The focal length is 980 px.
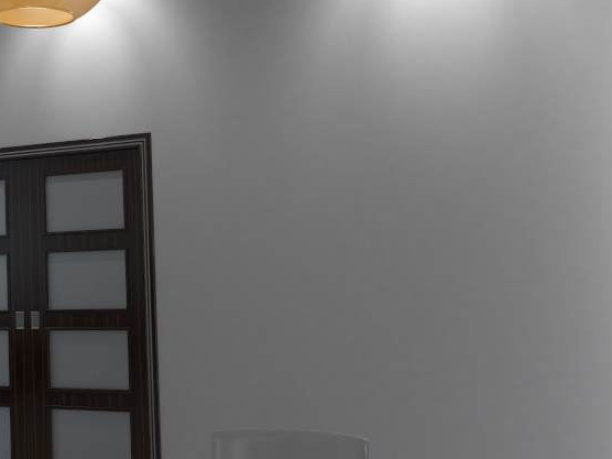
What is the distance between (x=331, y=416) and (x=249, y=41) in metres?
1.98

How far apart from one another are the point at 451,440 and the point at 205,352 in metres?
1.34

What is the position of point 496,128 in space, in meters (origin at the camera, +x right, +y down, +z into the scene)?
(0.89, -0.48, 4.68)

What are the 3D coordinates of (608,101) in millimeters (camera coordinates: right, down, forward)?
(1342, -574, 4508)

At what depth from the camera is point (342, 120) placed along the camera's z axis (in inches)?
195

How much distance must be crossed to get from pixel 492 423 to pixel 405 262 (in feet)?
2.76

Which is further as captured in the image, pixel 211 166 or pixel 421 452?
pixel 211 166

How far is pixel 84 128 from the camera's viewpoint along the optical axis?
18.0ft

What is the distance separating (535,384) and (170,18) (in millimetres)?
2672

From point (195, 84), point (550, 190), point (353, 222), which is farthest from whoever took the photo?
point (195, 84)

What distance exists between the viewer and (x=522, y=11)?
183 inches

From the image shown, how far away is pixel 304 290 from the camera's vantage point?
16.4ft

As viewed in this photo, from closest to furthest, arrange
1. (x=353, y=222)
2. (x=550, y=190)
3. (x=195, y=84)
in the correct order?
1. (x=550, y=190)
2. (x=353, y=222)
3. (x=195, y=84)

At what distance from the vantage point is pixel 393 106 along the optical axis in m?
4.85

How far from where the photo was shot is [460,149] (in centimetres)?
473

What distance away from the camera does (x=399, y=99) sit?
484 cm

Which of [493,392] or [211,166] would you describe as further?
[211,166]

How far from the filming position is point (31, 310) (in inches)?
221

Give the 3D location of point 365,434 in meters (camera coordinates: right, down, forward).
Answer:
(0.29, 1.00, 4.88)

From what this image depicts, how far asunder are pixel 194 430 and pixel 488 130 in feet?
7.14

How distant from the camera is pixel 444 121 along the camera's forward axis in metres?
4.76

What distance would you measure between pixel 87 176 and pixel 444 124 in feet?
6.76

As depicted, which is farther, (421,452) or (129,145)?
(129,145)
